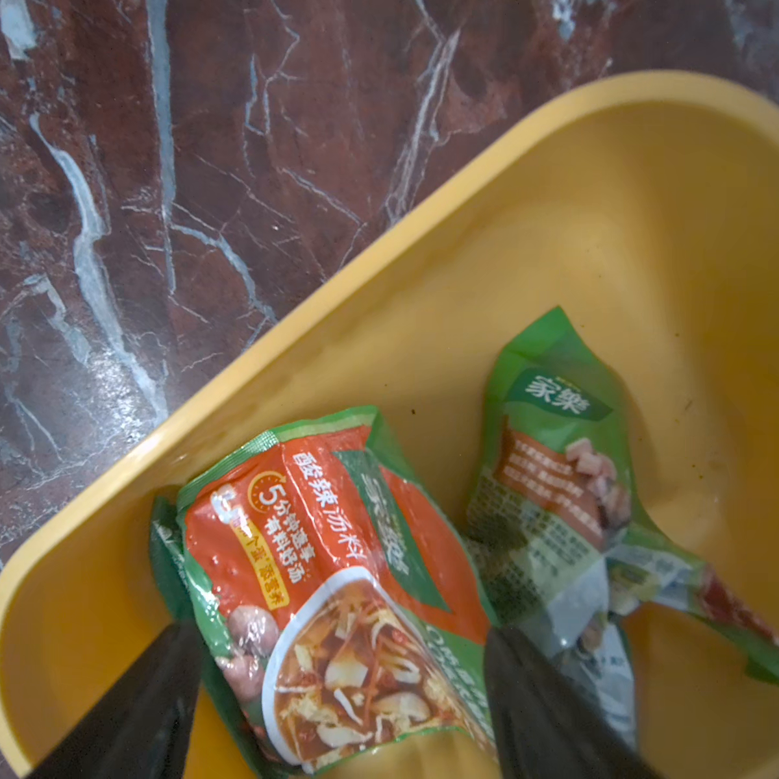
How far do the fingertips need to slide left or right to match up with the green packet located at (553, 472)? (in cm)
Right 6.2 cm
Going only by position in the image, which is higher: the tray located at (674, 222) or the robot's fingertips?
The tray located at (674, 222)
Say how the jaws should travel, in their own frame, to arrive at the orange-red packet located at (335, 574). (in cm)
Left 0.2 cm; down 3.7 cm; forward 5.1 cm
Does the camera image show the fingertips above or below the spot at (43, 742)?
Above
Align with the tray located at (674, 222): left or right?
Right
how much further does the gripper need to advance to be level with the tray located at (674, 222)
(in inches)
2.6 in
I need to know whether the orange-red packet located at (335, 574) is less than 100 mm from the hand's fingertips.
Yes
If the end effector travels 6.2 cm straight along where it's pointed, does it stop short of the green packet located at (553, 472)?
No
